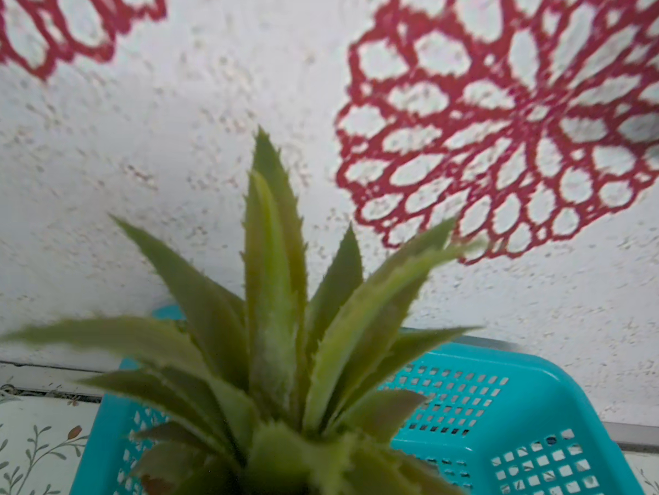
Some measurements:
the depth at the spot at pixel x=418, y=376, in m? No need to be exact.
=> 0.30 m
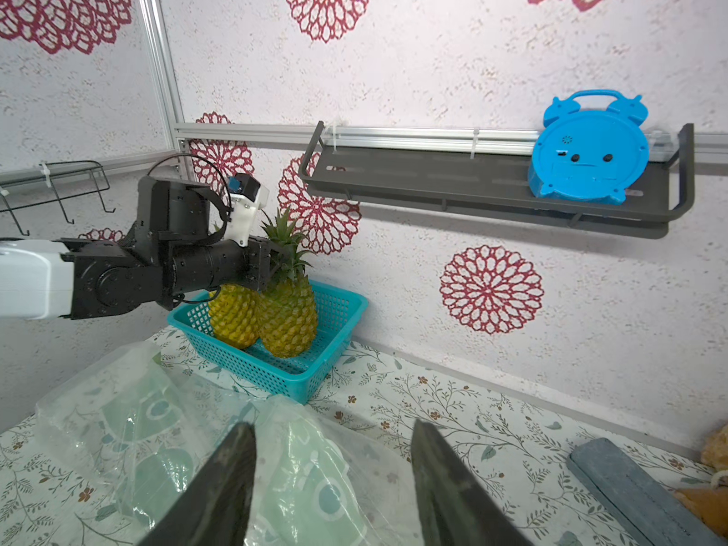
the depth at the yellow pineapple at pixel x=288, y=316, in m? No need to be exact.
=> 0.54 m
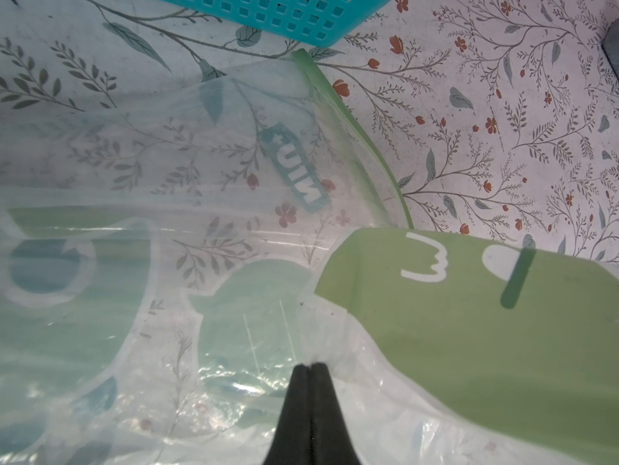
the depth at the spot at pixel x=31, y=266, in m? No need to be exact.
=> 0.14 m
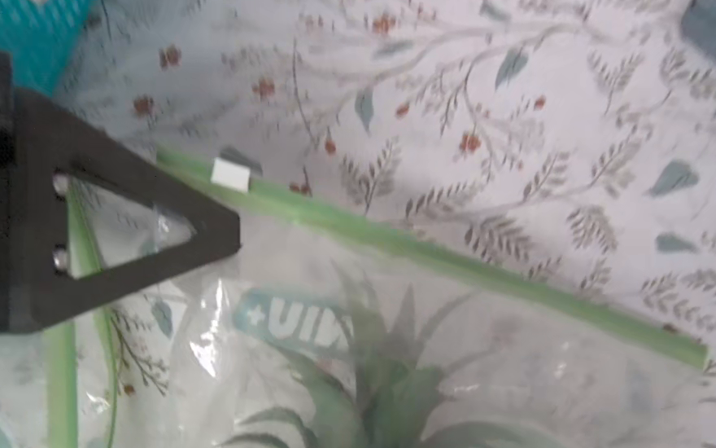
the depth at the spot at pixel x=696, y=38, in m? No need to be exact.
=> 0.35 m
